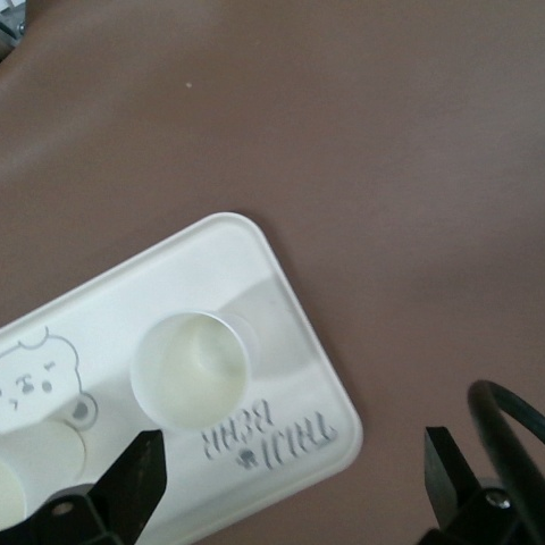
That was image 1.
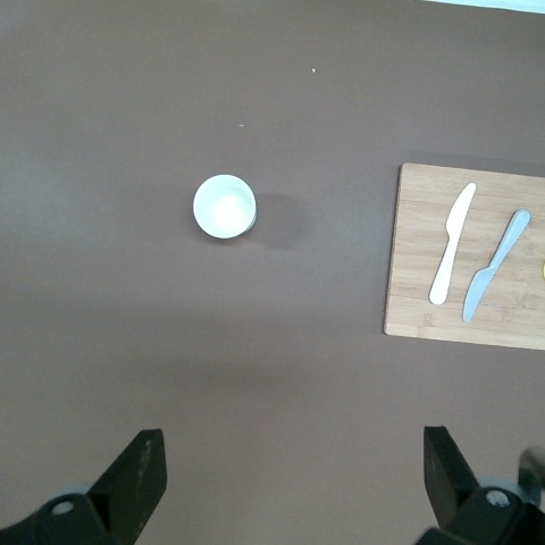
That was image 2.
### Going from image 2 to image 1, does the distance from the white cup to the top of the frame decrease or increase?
increase

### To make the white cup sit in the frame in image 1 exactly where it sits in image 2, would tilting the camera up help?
no

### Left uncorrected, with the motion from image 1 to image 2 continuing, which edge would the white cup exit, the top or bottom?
top

